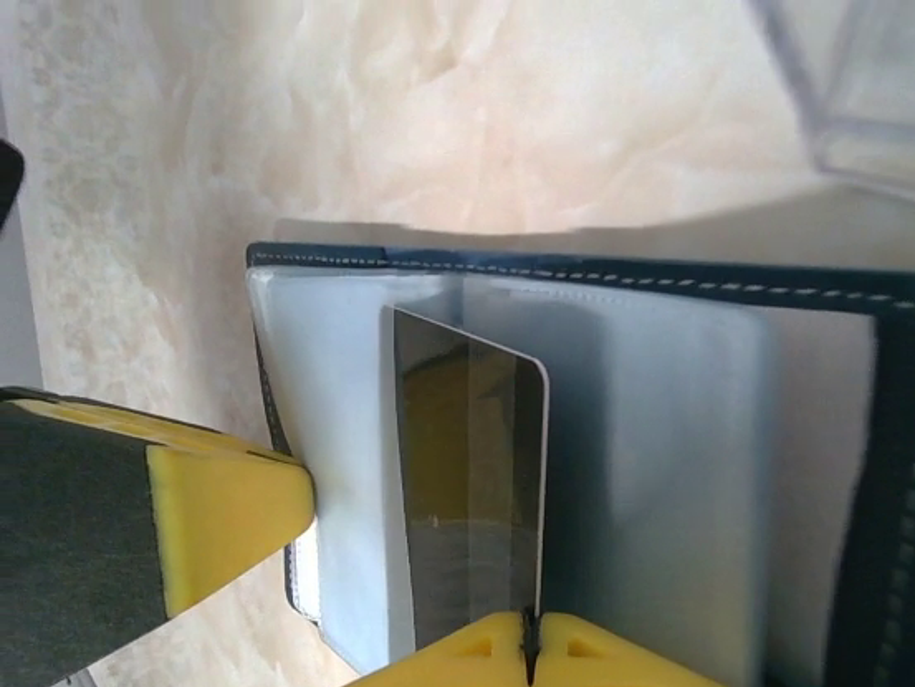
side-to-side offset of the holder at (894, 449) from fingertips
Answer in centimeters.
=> right: 3.9 cm
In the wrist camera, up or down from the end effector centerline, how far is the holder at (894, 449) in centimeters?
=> up: 3.7 cm
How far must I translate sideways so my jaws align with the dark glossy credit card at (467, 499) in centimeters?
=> left: 1.1 cm
